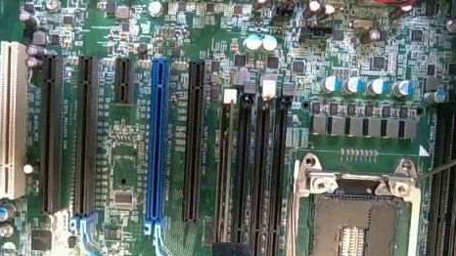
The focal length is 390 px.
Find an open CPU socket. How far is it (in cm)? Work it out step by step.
Location: (355, 234)
Edges: (309, 228), (417, 233)
Size in the image = sqrt((417 - 309)**2 + (233 - 228)**2) = 108 px
True size ~ 6.4 cm
Depth = focal length * true size / size in the image = 390 * 6.4 / 108 = 23.1 cm
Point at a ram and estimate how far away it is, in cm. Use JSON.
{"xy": [227, 170], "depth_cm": 22.0}
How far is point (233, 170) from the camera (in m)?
0.22
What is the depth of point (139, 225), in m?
0.22
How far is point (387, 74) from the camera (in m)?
0.22
